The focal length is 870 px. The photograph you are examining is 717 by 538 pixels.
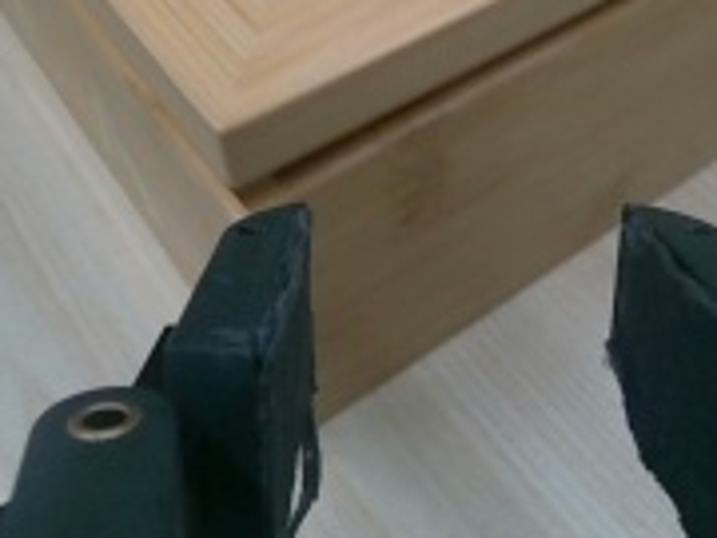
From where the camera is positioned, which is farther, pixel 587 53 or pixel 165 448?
pixel 587 53

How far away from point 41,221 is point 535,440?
12.8cm

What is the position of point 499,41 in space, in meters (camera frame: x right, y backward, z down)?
(0.020, -0.122, -0.033)

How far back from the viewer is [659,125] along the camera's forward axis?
17.8 centimetres

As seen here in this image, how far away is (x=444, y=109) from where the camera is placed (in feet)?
0.418

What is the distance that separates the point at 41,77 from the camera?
24.3 centimetres

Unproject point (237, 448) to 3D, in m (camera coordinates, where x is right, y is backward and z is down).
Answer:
(-0.010, -0.073, 0.015)

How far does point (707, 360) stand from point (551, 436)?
0.107 meters

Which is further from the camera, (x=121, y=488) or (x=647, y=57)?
(x=647, y=57)

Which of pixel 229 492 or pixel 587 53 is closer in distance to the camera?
pixel 229 492

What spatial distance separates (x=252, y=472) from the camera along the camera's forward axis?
0.243 ft

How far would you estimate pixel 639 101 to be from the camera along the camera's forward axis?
6.46 inches

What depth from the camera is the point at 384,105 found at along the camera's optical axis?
11.7 centimetres

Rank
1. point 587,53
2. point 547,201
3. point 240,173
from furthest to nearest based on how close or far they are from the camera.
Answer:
point 547,201 → point 587,53 → point 240,173

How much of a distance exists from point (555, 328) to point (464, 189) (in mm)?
57

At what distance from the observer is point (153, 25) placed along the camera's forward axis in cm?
11.4

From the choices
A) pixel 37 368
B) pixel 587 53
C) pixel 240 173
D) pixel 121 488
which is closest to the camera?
pixel 121 488

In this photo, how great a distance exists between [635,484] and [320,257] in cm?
8.2

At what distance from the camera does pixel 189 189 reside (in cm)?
12.9

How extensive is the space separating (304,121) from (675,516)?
0.110 meters

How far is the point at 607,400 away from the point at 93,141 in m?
0.140

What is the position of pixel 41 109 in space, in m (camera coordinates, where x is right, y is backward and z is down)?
(-0.086, -0.236, -0.044)

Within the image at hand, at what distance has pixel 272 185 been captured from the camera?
0.119m
